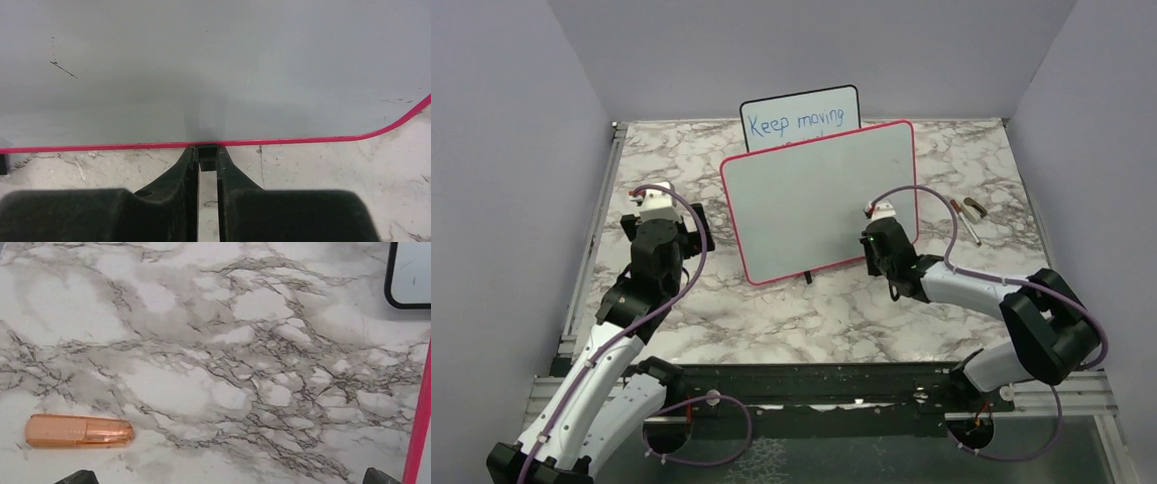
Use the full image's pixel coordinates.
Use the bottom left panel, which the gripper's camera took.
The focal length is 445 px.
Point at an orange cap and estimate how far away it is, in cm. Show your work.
Location: (79, 430)
Edges: (25, 430), (133, 430)
Size in pixels = 133 - 25 = 108 px
Actual size ≈ 8.6 cm
Distance = focal length * actual size / size in pixels = 445 * 8.6 / 108 = 35.4 cm
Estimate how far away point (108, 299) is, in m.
0.425
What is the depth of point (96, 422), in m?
0.365
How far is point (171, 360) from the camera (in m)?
0.405
